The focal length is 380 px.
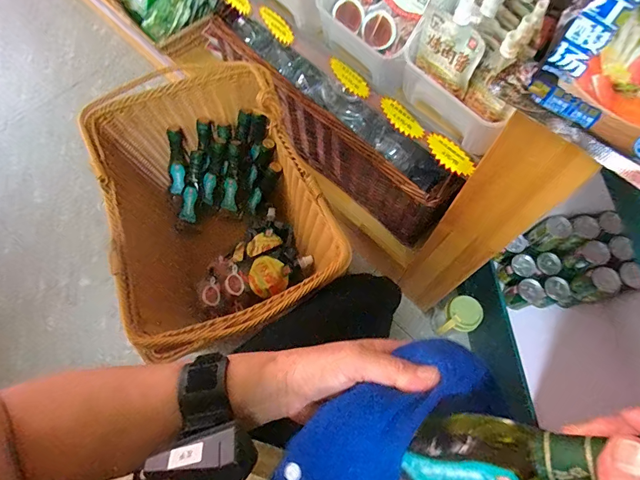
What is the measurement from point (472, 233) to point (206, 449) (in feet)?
1.671

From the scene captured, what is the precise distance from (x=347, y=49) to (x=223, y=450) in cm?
56.9

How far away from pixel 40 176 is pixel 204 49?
2.114 ft

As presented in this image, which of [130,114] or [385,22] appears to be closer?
[385,22]

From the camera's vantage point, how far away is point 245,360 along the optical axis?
297 millimetres

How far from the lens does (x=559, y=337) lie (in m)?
0.799

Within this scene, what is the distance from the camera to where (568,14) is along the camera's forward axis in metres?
0.279

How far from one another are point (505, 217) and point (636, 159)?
0.728ft

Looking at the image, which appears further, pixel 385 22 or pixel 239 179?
pixel 239 179

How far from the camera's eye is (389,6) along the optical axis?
563 mm

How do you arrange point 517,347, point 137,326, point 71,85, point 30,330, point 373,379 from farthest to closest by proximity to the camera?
point 71,85, point 30,330, point 517,347, point 137,326, point 373,379

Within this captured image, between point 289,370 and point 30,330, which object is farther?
point 30,330

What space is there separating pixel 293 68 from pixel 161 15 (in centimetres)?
46.1

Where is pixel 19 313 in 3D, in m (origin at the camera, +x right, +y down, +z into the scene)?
(-0.830, 0.202, 1.050)

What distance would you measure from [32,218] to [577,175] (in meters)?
1.358

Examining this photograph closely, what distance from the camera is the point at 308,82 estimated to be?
0.827 m

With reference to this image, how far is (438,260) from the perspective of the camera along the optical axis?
76.8 cm

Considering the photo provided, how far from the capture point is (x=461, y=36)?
0.471 metres

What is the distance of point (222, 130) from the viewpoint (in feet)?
2.533

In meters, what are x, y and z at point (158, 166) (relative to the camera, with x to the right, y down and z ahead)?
(-0.323, -0.148, 0.762)

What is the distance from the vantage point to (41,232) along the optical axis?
44.45 inches

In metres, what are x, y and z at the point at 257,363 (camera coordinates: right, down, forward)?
(-0.048, 0.095, 0.294)

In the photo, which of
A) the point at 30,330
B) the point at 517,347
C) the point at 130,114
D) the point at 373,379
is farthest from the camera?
the point at 30,330
